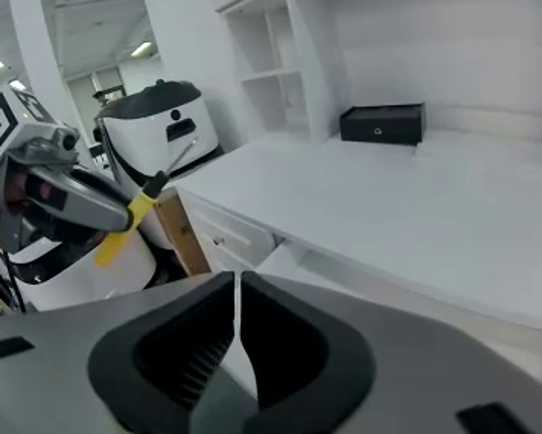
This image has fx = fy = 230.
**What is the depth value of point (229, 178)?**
23.7 in.

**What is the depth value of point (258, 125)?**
32.2 in.

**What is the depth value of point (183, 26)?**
38.3 in.

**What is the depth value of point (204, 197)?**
21.5 in.

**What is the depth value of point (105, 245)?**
7.2 in.

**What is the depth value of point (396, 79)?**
23.0 in.

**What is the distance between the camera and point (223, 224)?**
21.9 in.

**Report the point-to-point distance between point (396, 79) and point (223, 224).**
25.9 in.

